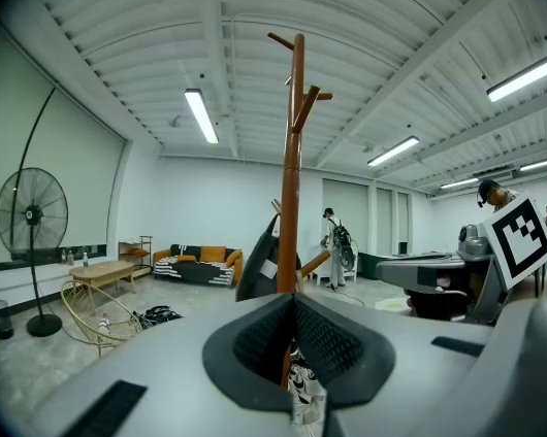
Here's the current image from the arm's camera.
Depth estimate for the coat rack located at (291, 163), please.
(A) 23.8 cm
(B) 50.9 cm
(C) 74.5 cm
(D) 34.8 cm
D
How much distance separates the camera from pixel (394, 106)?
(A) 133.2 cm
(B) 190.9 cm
B
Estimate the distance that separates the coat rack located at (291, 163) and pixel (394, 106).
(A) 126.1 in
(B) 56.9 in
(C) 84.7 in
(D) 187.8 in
A
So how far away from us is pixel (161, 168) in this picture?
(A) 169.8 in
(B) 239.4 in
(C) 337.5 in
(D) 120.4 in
A
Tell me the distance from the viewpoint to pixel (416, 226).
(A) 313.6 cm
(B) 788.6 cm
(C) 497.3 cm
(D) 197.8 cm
C
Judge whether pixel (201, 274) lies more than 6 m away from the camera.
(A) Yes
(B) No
B
